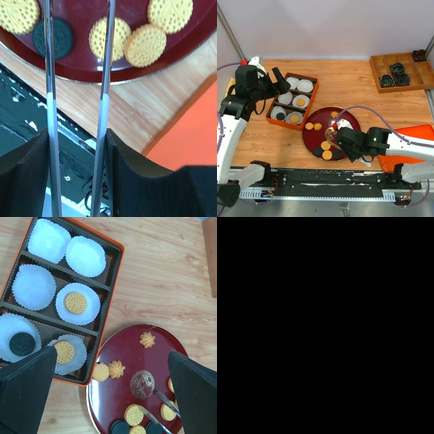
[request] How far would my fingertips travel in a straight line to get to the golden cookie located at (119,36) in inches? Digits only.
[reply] 4.9
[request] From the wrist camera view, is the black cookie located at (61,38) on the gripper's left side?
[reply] Yes.
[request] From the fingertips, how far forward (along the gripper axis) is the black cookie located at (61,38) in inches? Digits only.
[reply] 4.5
